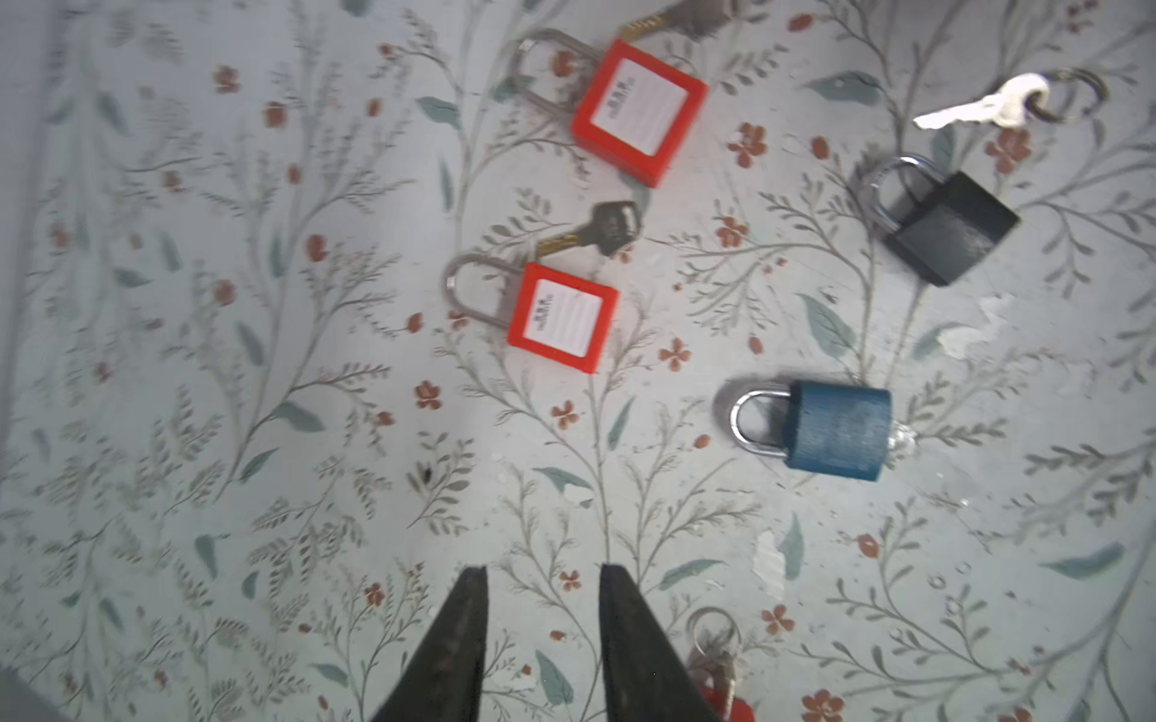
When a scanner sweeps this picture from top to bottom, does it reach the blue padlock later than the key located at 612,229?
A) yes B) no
A) yes
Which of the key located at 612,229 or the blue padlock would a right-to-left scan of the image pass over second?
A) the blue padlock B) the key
B) the key
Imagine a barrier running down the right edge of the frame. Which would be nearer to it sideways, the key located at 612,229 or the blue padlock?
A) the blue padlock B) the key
A) the blue padlock
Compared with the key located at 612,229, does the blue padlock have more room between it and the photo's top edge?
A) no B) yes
B) yes
